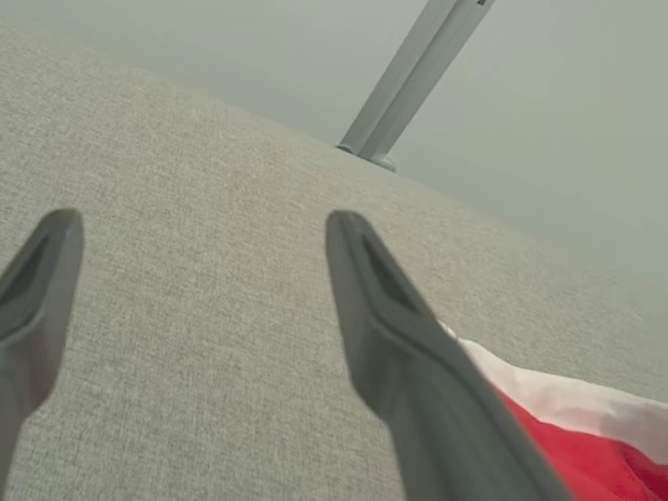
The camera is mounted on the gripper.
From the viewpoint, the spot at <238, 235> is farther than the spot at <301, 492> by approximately 0.085 meters.
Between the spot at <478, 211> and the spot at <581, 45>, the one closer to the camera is the spot at <478, 211>.
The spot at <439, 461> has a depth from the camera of 0.075 meters.
